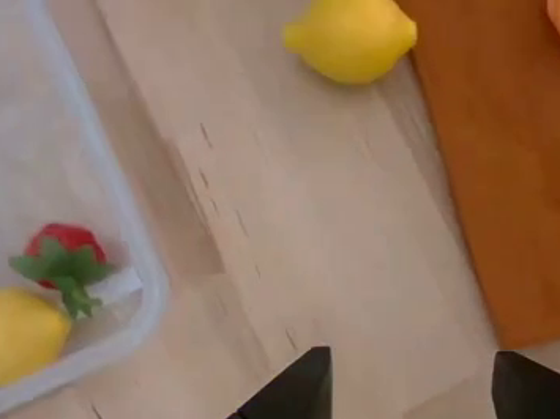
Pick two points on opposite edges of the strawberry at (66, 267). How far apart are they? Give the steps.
True size ~ 3.0 cm
Edges: (50, 287), (94, 235)
Apparent size = sqrt((94 - 50)**2 + (287 - 235)**2) = 68 px
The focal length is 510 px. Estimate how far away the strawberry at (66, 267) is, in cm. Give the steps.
Distance from the camera = focal length * true size / apparent size = 510 * 3.0 / 68 = 22.5 cm
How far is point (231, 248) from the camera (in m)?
0.260
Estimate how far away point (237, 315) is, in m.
0.258
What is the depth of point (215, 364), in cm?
25.6
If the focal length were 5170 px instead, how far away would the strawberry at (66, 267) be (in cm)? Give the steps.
Distance from the camera = focal length * true size / apparent size = 5170 * 3.0 / 68 = 228.1 cm
